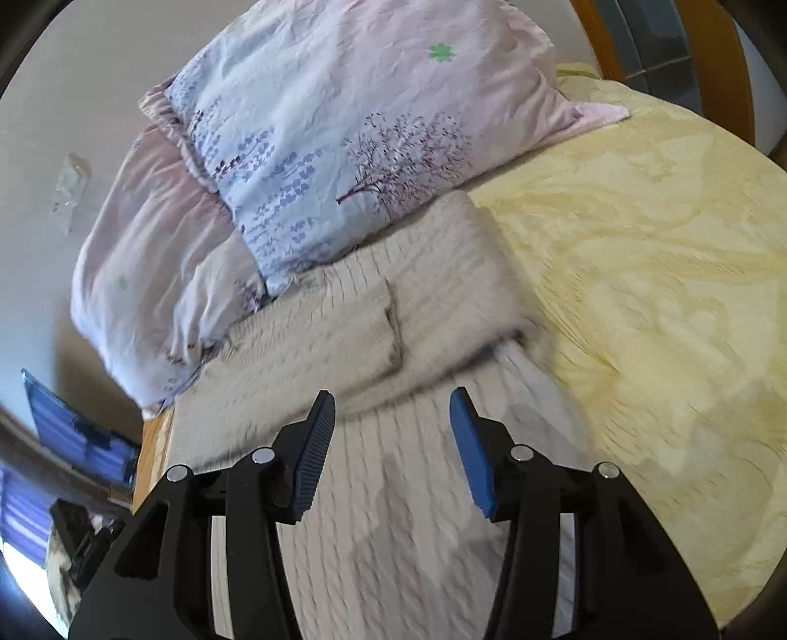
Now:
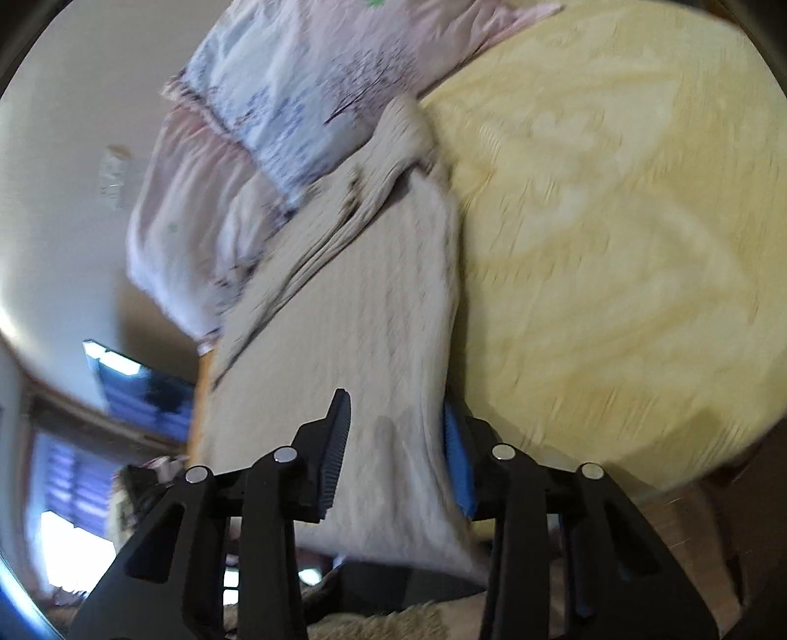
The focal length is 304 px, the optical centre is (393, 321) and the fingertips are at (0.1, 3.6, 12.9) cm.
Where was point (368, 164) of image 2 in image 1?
[406, 283]
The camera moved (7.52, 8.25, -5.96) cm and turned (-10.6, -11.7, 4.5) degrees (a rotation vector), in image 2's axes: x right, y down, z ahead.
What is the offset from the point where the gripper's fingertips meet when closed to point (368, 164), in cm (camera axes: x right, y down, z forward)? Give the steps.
In image 1: (406, 283)
Lens distortion: noticeable, but triangulation still works here
Without the rotation = (406, 283) rotated by (10.6, 11.7, -4.5) degrees = (466, 218)
Parallax in x = 466 − 368 = 98 px
Pixels from centre = 466 − 393 = 73 px
Depth = (focal length × move right − pixels from centre × move ahead) ÷ parallax = (304 × 7.52 − 73 × (-5.96)) ÷ 98 = (2286.08 − (-435.08)) ÷ 98 = 2721.16 ÷ 98 = 27.8 cm
Right of the camera ≈ -2.6 cm
Down from the camera ≈ -15.8 cm
From the fingertips = (right, down, depth) − fingertips = (-2.6, -15.8, 27.8) − (0.1, 3.6, 12.9) = (-2.7, -19.4, 14.9) cm
Between the fingers? no
